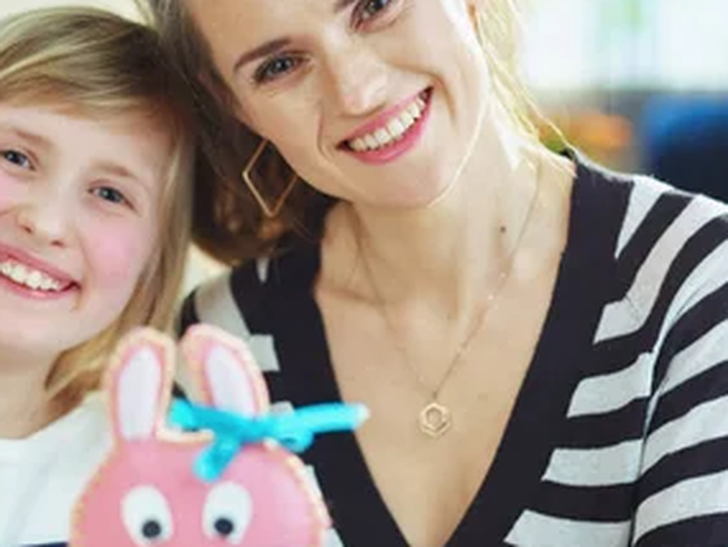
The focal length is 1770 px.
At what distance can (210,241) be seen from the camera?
1446mm

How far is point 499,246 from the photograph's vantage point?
1.44m

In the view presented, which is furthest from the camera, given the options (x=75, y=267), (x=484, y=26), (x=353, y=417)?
(x=484, y=26)

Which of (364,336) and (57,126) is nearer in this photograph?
(57,126)

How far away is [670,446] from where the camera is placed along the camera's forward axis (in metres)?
1.23

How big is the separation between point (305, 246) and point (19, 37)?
34 cm

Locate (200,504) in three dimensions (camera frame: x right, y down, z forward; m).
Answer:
(-0.07, 0.10, 0.75)

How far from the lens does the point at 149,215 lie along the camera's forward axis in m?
1.24

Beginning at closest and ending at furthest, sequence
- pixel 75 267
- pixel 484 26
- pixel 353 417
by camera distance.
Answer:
pixel 353 417
pixel 75 267
pixel 484 26

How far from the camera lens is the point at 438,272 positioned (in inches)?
56.9

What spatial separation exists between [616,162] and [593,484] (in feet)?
11.6

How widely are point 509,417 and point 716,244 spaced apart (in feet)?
0.65

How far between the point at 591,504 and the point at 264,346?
30cm

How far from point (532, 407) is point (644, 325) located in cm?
10

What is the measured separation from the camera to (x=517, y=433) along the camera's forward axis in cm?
133

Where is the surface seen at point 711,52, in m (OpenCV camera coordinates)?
(0.92, -0.59, 4.87)

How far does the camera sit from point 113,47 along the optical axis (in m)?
1.28

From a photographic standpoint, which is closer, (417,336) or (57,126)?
(57,126)

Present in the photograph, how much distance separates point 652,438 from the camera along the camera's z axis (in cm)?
127

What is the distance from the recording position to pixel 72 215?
3.88ft

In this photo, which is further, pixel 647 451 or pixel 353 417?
pixel 647 451

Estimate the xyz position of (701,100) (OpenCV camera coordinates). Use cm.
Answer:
(86, -44, 463)

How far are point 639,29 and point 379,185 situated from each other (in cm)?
371
